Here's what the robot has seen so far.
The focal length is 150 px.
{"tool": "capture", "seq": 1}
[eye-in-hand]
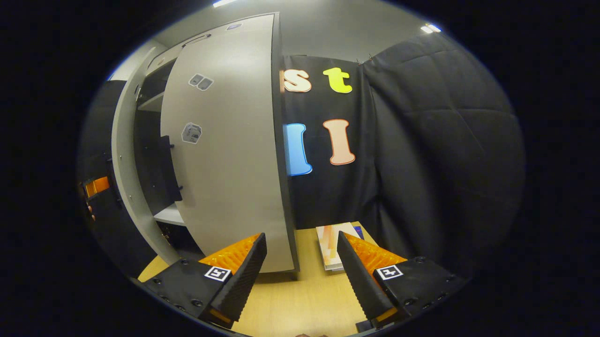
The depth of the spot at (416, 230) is 0.57 meters.
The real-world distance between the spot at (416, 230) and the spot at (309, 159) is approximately 0.77 meters.
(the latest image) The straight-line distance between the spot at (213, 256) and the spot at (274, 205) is 0.22 meters.
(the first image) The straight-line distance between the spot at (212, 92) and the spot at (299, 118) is 0.63 meters.
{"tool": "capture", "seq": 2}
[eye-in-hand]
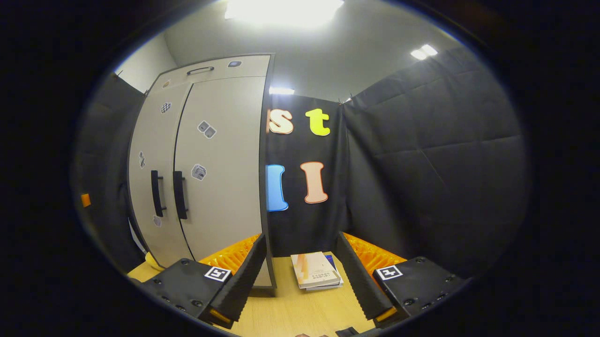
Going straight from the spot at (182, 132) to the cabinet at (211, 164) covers 0.14 meters.
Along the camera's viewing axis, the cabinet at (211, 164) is 0.33 meters out.
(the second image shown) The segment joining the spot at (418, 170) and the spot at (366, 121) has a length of 0.56 meters.
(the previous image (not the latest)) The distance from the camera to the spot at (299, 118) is 0.80 meters.
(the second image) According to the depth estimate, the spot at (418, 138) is 0.54 meters from the camera.
